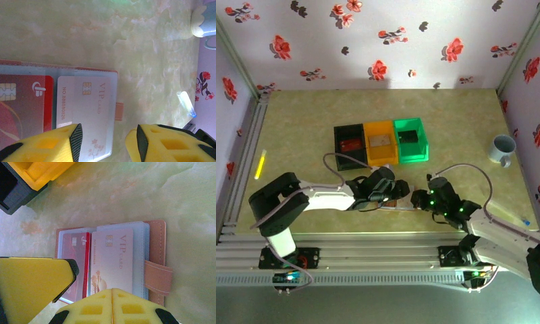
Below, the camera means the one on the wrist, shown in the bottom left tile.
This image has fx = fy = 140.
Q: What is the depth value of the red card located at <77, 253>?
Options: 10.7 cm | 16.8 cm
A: 16.8 cm
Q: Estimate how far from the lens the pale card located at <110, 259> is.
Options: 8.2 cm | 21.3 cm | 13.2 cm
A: 13.2 cm
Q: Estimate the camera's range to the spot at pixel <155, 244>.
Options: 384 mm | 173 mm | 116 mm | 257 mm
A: 116 mm
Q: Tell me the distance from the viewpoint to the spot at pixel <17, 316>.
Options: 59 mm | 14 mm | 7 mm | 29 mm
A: 59 mm
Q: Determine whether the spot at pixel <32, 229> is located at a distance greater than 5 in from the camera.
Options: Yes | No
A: Yes
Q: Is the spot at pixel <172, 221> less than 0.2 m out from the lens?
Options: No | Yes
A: Yes
